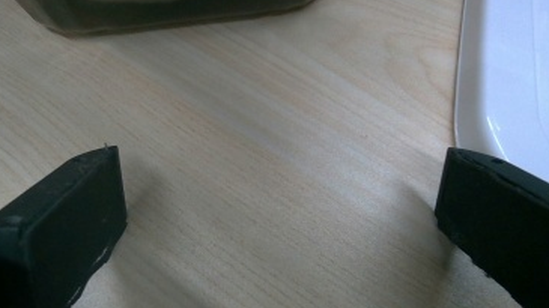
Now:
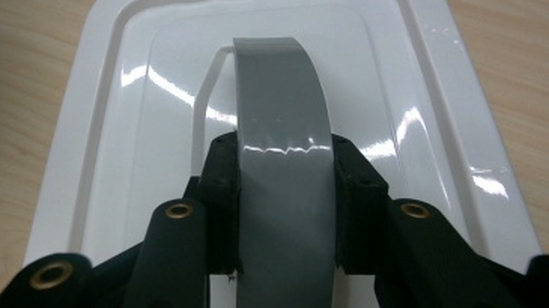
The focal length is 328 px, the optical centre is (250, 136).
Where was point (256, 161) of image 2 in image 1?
out of view
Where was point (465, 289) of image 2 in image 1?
on the gripper
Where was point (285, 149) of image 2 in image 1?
out of view
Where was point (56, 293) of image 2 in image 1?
on the gripper
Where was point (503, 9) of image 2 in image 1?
out of view
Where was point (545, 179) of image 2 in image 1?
out of view
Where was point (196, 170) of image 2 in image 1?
out of view
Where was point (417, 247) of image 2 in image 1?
on the gripper
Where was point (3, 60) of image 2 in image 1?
out of view
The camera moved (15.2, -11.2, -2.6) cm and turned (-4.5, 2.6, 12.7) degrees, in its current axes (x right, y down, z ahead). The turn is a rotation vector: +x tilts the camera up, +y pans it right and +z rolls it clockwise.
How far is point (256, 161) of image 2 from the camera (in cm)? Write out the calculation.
In image 1: out of view, so can't triangulate
Depth by eye ≈ 8.2 cm
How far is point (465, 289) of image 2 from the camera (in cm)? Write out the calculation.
In image 1: it moves with the camera, so can't triangulate
Depth by eye ≈ 4.8 cm
